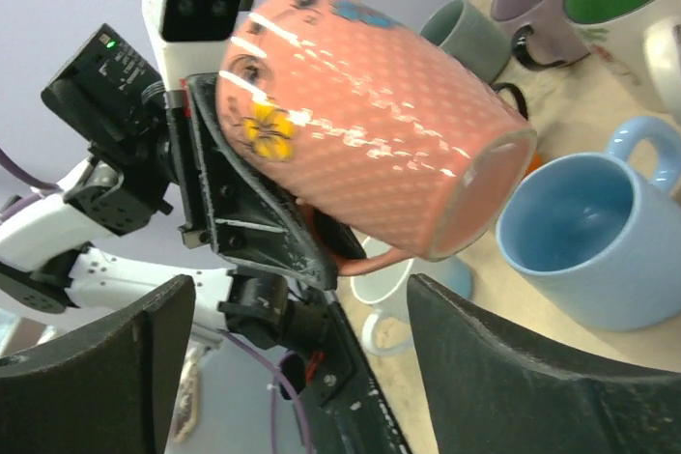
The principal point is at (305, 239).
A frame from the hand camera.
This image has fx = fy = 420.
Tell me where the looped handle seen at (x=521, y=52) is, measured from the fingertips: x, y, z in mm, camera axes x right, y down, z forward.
207, -192, 246
